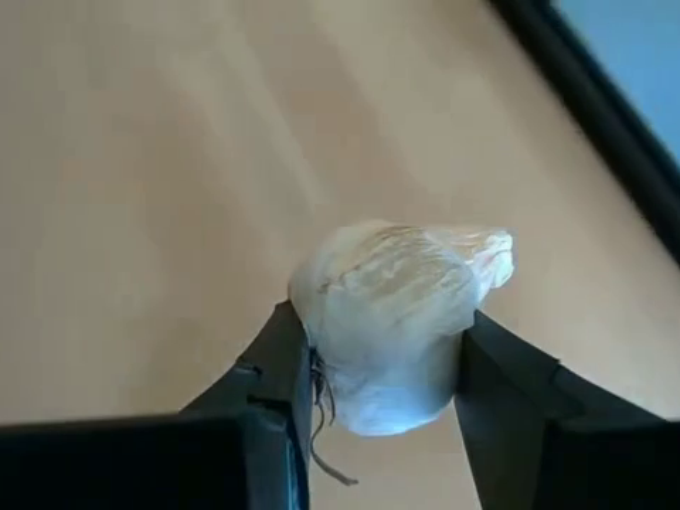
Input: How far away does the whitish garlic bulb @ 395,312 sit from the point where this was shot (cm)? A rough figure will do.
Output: 9 cm.
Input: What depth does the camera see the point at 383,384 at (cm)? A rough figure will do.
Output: 9 cm.
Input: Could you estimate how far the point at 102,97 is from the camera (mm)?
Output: 261 mm.
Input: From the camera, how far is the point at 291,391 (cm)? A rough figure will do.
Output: 7 cm.
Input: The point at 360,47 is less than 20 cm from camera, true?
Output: No.
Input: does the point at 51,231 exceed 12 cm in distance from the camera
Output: Yes.
